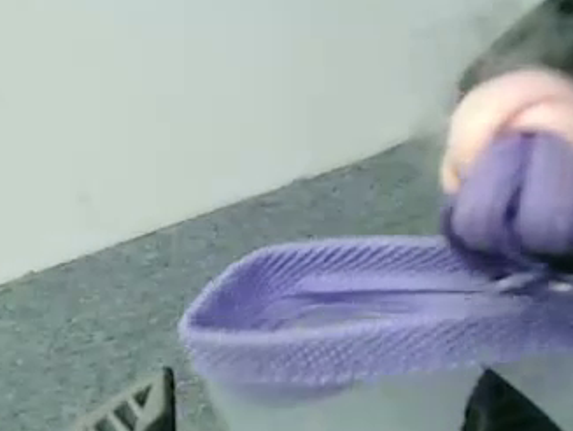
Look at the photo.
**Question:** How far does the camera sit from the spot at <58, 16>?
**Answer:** Close to 498 millimetres.

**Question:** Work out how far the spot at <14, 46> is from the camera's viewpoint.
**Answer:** It's 493 millimetres away.

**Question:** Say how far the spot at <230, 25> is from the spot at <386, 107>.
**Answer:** Looks like 149 millimetres.

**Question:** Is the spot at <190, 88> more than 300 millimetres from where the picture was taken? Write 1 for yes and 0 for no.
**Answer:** 1

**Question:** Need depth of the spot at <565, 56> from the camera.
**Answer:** Somewhere near 108 millimetres.

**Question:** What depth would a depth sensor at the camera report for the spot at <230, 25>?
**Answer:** About 548 millimetres.

